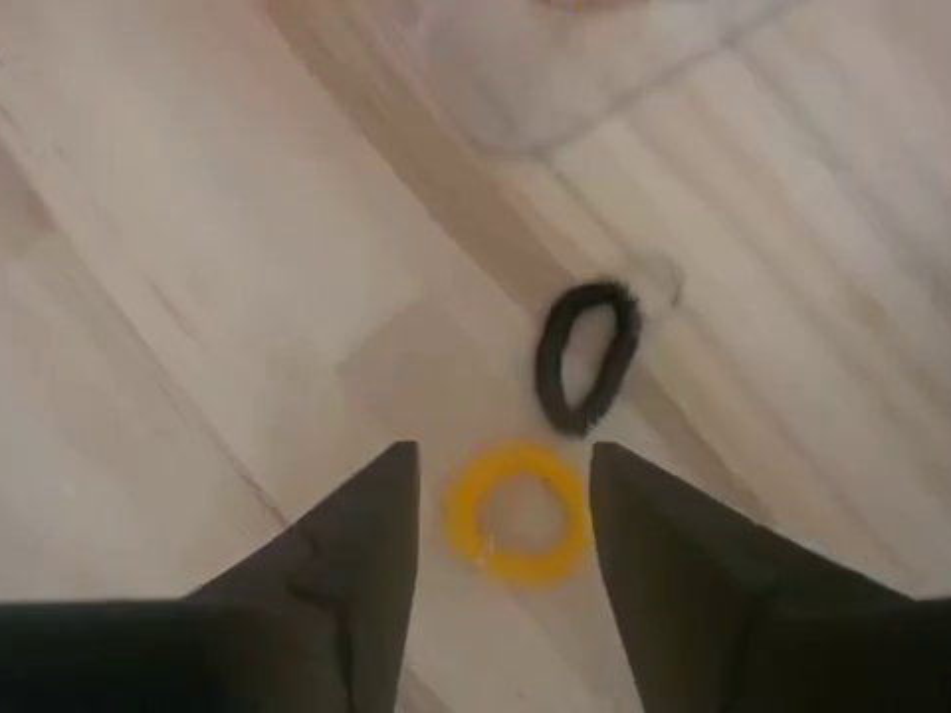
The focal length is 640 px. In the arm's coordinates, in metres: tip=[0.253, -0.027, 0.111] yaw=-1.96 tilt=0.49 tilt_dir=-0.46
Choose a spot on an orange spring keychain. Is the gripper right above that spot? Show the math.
Orange spring keychain: at (520, 517)
Going straight down, the gripper lands at: (466, 456)
Gap right in the picture ~ 0.020 m
Gap up in the picture ~ -0.023 m
Picture right, in the arm's axes = (cos(yaw), sin(yaw)) = (cos(-1.96), sin(-1.96)) = (-0.379, -0.925)
Picture up, in the arm's axes = (-sin(yaw), cos(yaw)) = (0.925, -0.379)
Move = gap right * picture right + gap up * picture up = 0.020 * (-0.379, -0.925) + (-0.023) * (0.925, -0.379) = (-0.029, -0.010) m
Goal = tip + move = (0.253, -0.027) + (-0.029, -0.010) = (0.224, -0.037) m
Distance to move = sqrt((-0.029)**2 + (-0.010)**2) = 0.031 m
Lined up (within 0.02 m)? 0.031 >= 0.02, so no
